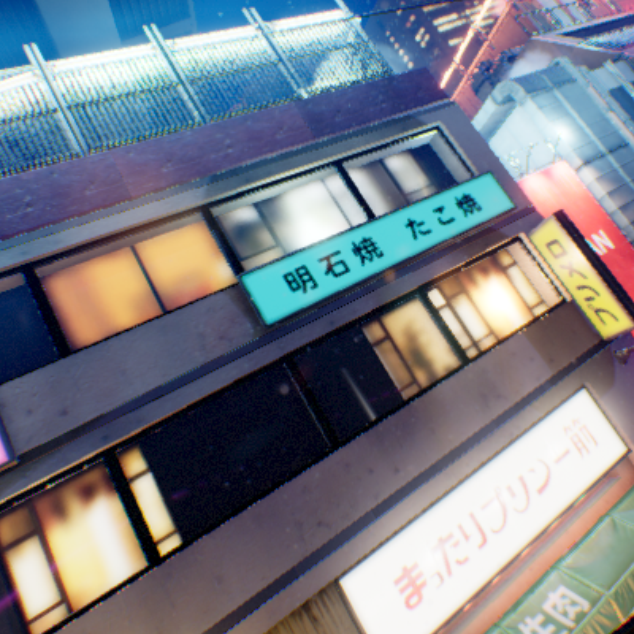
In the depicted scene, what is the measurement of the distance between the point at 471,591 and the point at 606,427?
149 inches

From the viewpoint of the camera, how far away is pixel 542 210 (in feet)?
40.4

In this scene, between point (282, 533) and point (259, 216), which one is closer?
point (282, 533)

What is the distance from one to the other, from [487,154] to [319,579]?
8.56m

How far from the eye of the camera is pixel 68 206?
815 centimetres

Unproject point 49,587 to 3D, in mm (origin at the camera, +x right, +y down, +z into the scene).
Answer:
(-3302, 3340, 7091)

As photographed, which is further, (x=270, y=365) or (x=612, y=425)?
(x=612, y=425)

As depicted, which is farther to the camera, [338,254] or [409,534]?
[338,254]

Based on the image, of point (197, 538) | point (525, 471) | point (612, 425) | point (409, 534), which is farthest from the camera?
point (612, 425)

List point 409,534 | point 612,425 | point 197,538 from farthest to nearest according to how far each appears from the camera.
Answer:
point 612,425, point 409,534, point 197,538

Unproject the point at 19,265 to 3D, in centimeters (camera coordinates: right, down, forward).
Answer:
(-430, -81, 783)

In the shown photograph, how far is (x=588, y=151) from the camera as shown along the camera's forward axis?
518 inches

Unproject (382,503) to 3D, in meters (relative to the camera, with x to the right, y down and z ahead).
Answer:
(1.00, 2.65, 7.58)

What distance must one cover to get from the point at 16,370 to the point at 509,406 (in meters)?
7.65

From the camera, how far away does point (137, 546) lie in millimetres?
7408

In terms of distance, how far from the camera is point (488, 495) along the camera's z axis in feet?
26.4

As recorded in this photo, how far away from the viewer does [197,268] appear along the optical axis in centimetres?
891

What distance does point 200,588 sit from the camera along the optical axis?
6825 mm

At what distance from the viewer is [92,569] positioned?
723 centimetres

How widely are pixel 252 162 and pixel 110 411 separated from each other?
15.8 ft

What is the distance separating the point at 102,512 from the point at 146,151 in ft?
18.4

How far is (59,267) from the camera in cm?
838

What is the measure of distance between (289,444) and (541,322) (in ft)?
16.7
